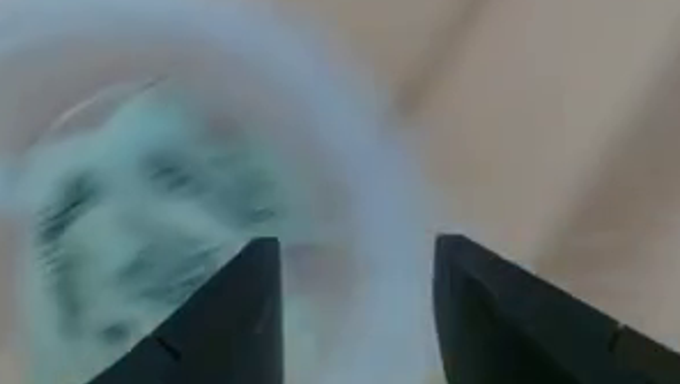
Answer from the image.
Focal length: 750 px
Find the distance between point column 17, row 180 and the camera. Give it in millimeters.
About 162 millimeters.

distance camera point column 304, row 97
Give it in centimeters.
About 16.4 centimeters.

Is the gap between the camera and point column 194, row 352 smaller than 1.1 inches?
No.

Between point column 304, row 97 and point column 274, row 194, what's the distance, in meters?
About 0.022 meters.

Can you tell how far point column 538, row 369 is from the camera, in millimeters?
About 75 millimeters.

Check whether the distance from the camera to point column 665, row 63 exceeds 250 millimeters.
No.

